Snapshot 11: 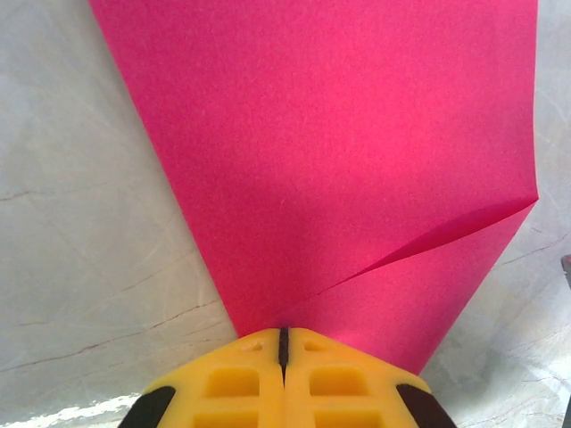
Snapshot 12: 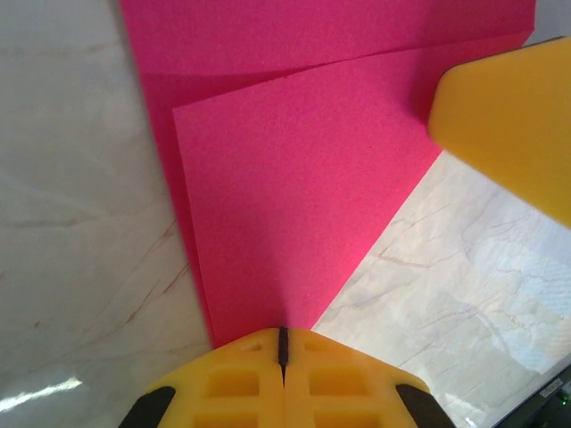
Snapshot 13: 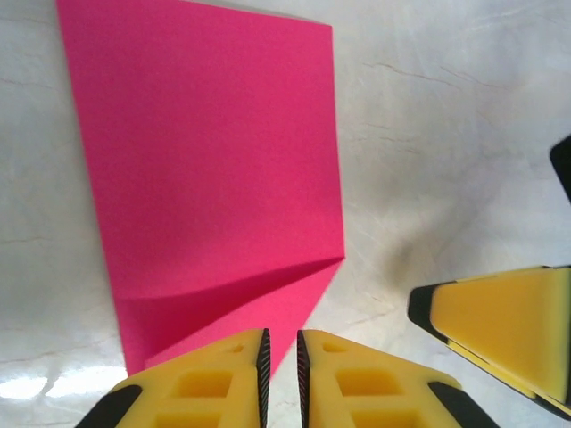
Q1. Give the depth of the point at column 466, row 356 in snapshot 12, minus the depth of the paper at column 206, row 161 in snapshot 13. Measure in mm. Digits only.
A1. 67

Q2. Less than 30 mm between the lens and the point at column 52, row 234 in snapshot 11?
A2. Nope.

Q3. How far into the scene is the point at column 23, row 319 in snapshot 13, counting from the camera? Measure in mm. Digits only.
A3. 97

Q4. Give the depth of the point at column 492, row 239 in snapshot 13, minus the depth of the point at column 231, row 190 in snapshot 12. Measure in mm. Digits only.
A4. 163

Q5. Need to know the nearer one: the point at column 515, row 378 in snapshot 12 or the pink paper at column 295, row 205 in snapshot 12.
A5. pink paper at column 295, row 205 in snapshot 12

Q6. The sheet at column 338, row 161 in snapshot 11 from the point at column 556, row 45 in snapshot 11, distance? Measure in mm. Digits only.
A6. 68

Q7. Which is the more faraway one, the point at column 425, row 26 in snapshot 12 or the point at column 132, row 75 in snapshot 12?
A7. point at column 425, row 26 in snapshot 12

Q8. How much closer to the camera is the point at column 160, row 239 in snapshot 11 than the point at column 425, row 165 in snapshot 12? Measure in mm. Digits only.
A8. 23

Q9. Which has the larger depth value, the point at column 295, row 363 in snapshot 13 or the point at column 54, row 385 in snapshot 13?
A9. point at column 295, row 363 in snapshot 13

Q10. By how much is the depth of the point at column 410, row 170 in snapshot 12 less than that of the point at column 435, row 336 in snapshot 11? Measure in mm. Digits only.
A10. 28

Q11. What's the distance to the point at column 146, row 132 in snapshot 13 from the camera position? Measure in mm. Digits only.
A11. 107

